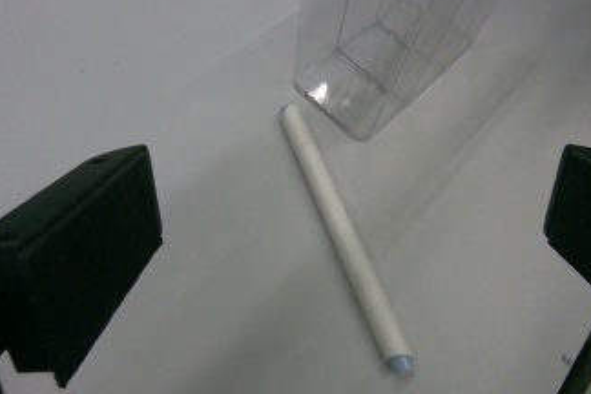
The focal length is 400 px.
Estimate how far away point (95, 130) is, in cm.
21.6
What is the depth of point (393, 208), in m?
0.216
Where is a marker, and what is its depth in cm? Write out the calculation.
Location: (358, 267)
Edge pixels: (286, 105), (405, 372)
Apparent size = √((405 - 286)² + (372 - 105)²) = 292 px
True size ≈ 14.6 cm
Depth = focal length × true size / apparent size = 400 × 14.6 / 292 = 20.0 cm
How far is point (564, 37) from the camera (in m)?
0.297
